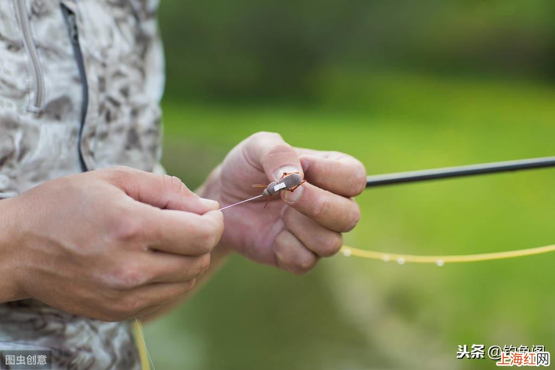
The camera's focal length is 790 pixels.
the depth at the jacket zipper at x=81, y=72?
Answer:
56.3 cm
